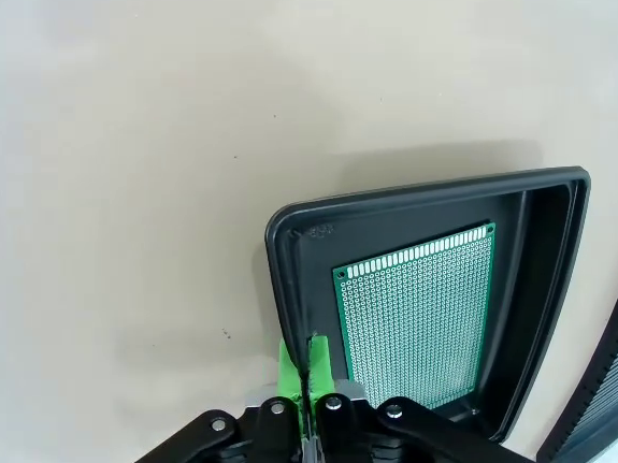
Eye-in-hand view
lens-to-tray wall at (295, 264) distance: 11.4 cm
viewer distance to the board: 16.7 cm
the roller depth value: no roller in view
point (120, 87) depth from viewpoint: 10.2 cm
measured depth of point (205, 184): 12.2 cm
